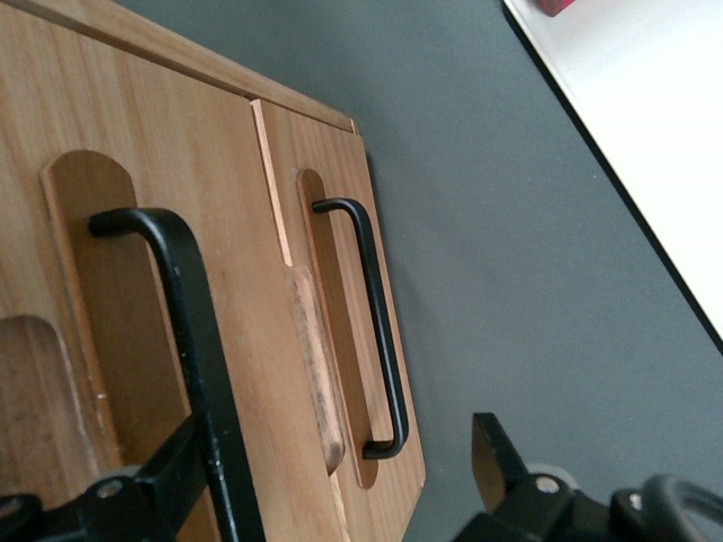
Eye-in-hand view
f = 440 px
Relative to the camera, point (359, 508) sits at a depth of 275 millimetres.
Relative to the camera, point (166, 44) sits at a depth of 187 millimetres.
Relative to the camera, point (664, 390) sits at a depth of 335 millimetres.
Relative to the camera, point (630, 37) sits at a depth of 306 millimetres.
